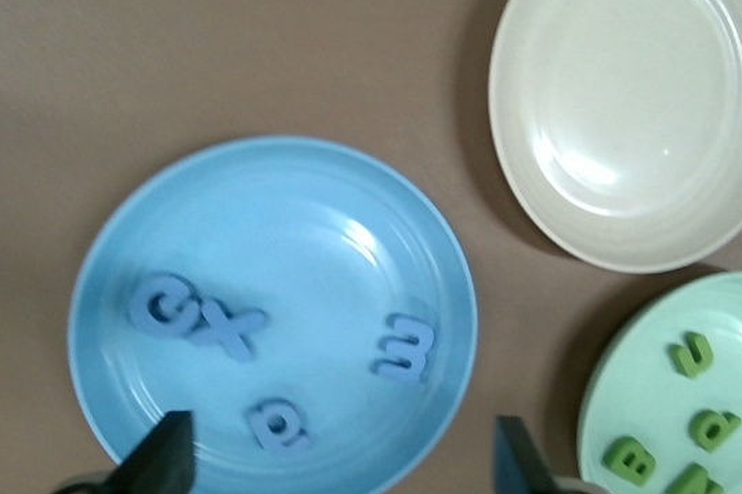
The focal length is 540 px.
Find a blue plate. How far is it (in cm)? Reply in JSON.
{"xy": [321, 364], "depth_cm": 29.0}
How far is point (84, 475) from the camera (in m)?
0.274
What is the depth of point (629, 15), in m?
0.301
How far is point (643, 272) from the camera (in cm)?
33.4
